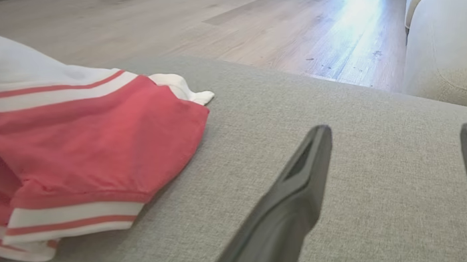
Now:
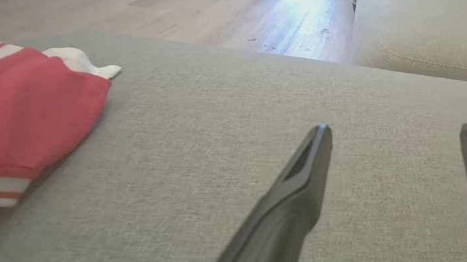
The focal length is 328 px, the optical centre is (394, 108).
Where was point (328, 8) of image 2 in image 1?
[381, 30]
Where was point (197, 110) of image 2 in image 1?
[282, 141]
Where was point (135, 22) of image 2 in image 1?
[207, 38]
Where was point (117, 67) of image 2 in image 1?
[210, 93]
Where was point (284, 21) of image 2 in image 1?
[339, 42]
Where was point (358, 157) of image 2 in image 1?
[434, 200]
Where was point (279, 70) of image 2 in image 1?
[352, 102]
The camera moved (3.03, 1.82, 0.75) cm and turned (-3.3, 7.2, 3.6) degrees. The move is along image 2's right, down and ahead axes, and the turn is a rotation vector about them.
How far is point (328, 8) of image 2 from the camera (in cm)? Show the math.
Same point in image 1: (381, 30)
Lens distortion: small
Corrected for the turn = (381, 30) rotated by (3.3, -7.2, -3.6) degrees = (333, 11)
Disparity in x = 333 − 328 = 5 px, too small to triangulate
Estimated depth ≈ 197.5 cm
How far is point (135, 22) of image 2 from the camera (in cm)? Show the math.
Same point in image 1: (207, 38)
Lens distortion: too large to triangulate
Estimated depth ≈ 126.3 cm
